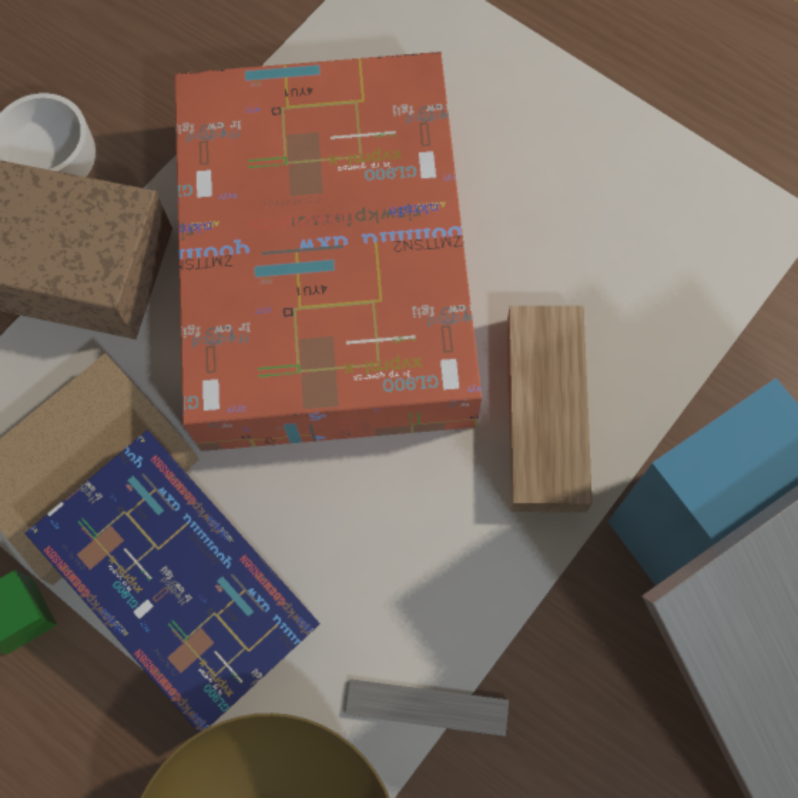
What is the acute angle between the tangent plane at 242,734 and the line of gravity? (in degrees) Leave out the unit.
29

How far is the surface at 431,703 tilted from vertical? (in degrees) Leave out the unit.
90

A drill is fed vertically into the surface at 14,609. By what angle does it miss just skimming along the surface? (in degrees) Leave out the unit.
90

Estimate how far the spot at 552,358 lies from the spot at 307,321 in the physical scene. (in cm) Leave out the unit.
14

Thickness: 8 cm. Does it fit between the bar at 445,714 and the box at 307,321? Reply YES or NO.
YES

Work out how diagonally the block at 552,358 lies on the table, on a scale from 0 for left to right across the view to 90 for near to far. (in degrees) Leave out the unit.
89

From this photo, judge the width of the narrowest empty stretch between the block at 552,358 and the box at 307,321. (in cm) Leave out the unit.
2

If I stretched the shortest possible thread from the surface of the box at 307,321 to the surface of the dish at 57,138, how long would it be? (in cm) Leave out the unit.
6

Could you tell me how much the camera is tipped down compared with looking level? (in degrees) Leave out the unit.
71

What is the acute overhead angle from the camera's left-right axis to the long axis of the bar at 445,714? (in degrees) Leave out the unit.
7

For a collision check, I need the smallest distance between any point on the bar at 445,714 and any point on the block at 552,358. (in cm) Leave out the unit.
10

